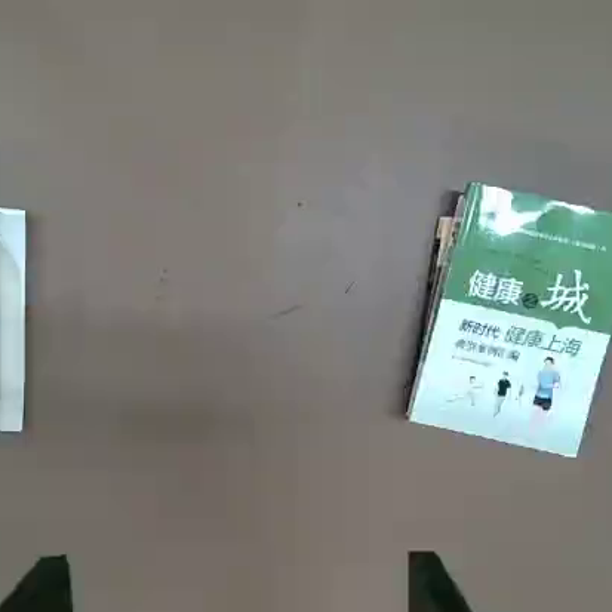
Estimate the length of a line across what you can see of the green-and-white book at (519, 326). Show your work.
Real size ≈ 23.7 cm
Opposite edges: (494, 439), (548, 199)
Apparent size = √((548 − 494)² + (439 − 199)²) = 246 px
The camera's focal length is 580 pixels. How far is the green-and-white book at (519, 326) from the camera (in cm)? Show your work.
Distance = focal length × real size ÷ apparent size = 580 × 23.7 ÷ 246 = 55.9 cm
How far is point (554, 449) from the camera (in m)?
0.569
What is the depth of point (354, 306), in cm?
59.8
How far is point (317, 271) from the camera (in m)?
0.593
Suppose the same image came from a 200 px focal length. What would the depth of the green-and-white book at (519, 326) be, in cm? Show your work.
Distance = focal length × real size ÷ apparent size = 200 × 23.7 ÷ 246 = 19.3 cm
